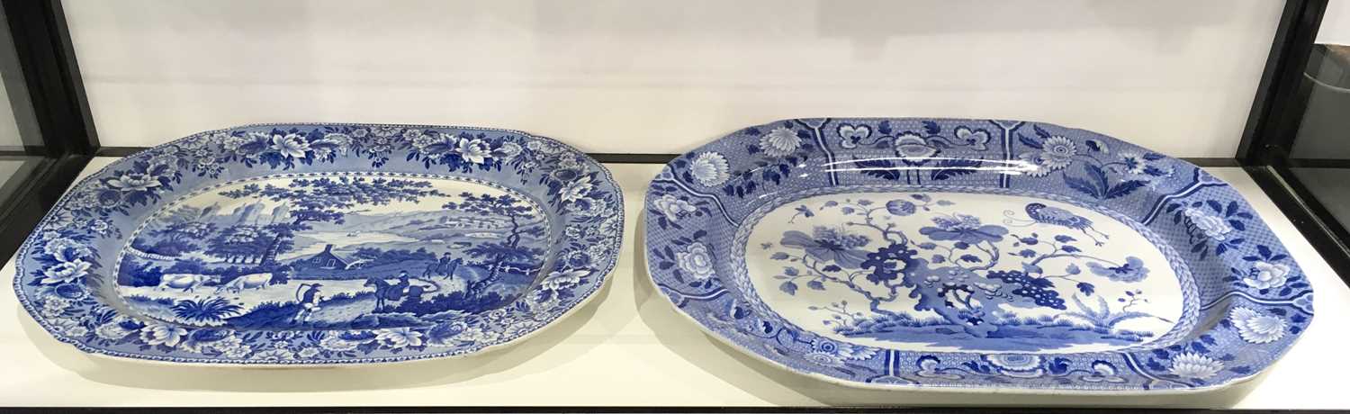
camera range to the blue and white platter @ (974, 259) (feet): 4.1
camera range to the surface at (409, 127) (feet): 4.5
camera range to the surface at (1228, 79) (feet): 4.5
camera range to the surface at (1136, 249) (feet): 4.1
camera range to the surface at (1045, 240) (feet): 4.2
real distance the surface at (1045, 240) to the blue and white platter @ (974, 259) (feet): 0.2
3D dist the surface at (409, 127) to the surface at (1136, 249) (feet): 1.9
